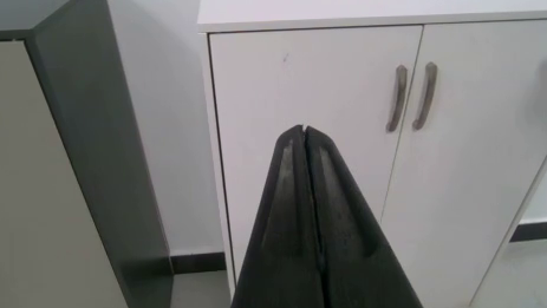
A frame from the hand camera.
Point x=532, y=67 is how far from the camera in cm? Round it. around 48cm
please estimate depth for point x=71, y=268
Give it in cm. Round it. around 60cm
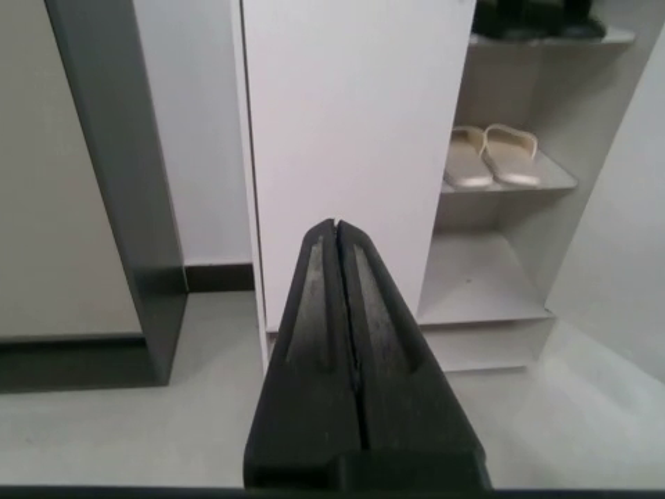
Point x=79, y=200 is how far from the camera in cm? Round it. around 54cm
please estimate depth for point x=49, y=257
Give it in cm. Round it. around 59cm
